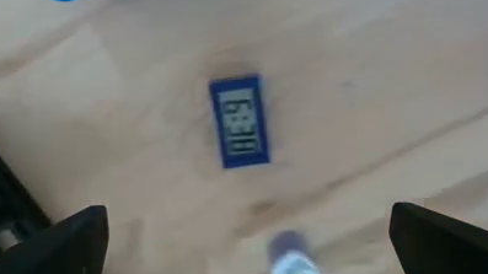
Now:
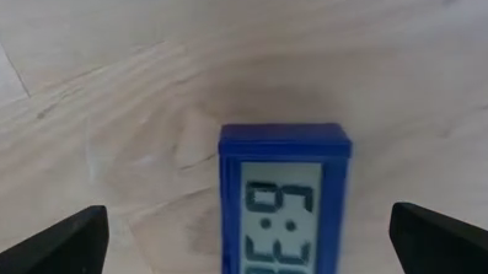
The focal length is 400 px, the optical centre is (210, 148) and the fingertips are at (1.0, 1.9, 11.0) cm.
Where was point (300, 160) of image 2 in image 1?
[243, 88]
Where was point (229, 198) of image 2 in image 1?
[217, 111]
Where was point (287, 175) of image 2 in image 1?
[238, 95]
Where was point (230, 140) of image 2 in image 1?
[213, 84]
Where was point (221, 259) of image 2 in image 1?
[218, 139]
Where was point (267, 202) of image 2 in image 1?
[232, 109]
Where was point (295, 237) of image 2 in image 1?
[248, 123]
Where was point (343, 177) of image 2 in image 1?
[260, 92]
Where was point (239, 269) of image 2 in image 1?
[226, 142]
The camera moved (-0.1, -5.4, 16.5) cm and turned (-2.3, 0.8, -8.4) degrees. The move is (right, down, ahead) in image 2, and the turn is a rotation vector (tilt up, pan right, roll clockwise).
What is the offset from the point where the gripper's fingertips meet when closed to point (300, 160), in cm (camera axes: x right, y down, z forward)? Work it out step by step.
Same point in image 1: (243, 88)
Lens distortion: small
With the camera's turn undone = (243, 88) rotated by (2.3, -0.8, 8.4) degrees = (247, 77)
Parallax in y = 77 - 160 = -83 px
Pixels from centre = 77 - 148 = -71 px
Depth = (focal length · move down - pixels from centre · move ahead) / parallax = (400 · (-5.4) - (-71) · 16.5) / (-83) = (-2160 - (-1171.5)) / (-83) = -988.5 / (-83) = 11.9 cm
Right of the camera = (x - centre x) · depth / focal length = (300 - 210) · 11.9 / 400 = 2.7 cm
Down from the camera = (y - centre y) · depth / focal length = (160 - 148) · 11.9 / 400 = 0.4 cm
Offset = (right, down, depth) - fingertips = (2.7, 0.4, 11.9) - (1.0, 1.9, 11.0) = (1.7, -1.5, 0.9) cm
If I closed now, would that point be between the fingertips? maybe
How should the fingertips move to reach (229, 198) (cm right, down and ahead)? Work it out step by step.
Same point in image 1: (217, 111)
Lens distortion: small
With the camera's turn undone = (217, 111) rotated by (2.3, -0.8, 8.4) degrees = (218, 96)
Parallax in y = 96 - 198 = -102 px
Pixels from centre = 96 - 148 = -52 px
Depth = (focal length · move down - pixels from centre · move ahead) / parallax = (400 · (-5.4) - (-52) · 16.5) / (-102) = (-2160 - (-858)) / (-102) = -1302 / (-102) = 12.8 cm
Right of the camera = (x - centre x) · depth / focal length = (229 - 210) · 12.8 / 400 = 0.6 cm
Down from the camera = (y - centre y) · depth / focal length = (198 - 148) · 12.8 / 400 = 1.6 cm
Offset = (right, down, depth) - fingertips = (0.6, 1.6, 12.8) - (1.0, 1.9, 11.0) = (-0.4, -0.3, 1.8) cm
If I closed now, would that point be between the fingertips? no
